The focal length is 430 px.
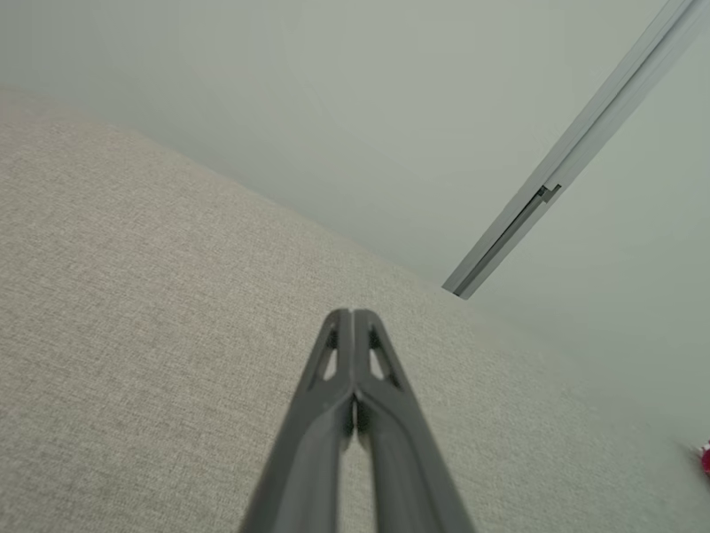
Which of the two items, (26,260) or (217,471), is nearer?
(217,471)

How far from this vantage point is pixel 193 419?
19.9 centimetres

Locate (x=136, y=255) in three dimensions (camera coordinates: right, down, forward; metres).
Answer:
(-0.136, -0.006, 0.270)

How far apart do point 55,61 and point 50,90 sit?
0.043 meters

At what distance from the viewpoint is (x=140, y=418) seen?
7.38 inches

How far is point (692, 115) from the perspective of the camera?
2.197ft

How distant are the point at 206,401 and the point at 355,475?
0.084 m

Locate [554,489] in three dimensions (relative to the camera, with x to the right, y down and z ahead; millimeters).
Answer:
(136, 152, 283)

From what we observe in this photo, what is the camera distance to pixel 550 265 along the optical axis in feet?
2.628

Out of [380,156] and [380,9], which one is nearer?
[380,9]

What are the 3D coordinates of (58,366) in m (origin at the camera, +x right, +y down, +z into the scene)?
(-0.131, 0.044, 0.189)

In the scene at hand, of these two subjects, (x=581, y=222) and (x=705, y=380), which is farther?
(x=705, y=380)

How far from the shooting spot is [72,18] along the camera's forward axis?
23.87 inches

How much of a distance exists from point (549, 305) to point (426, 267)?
0.264 metres

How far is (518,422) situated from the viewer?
328mm

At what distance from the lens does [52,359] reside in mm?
190

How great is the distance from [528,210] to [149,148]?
0.602 meters

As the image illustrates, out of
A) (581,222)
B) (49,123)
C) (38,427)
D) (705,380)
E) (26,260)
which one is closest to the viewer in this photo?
(38,427)

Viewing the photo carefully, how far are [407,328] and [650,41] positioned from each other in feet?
1.979

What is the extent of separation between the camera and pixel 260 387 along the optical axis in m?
0.232

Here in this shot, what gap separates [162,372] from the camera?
211 millimetres

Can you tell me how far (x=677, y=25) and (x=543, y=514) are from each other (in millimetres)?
712

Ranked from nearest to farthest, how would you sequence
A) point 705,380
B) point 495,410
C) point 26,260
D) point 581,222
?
point 26,260 < point 495,410 < point 581,222 < point 705,380
